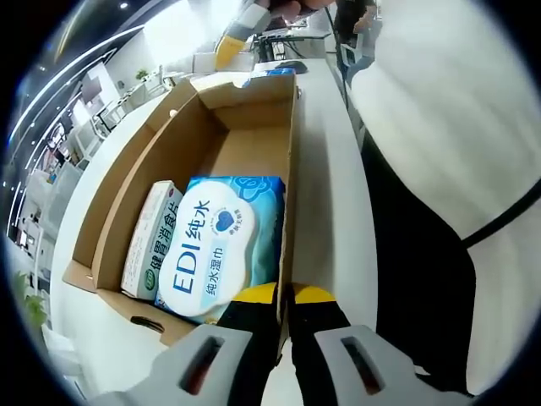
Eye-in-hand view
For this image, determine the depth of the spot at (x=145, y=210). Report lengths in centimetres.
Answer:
~14.0 cm.
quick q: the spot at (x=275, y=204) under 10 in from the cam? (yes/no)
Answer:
Yes.
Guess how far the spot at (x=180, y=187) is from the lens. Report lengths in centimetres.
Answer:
~20.6 cm.
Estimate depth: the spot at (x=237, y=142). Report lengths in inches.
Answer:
~10.5 in.
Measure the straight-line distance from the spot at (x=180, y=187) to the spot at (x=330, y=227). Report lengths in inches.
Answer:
~7.4 in.
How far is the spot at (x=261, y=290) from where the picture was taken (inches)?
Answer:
~3.7 in.
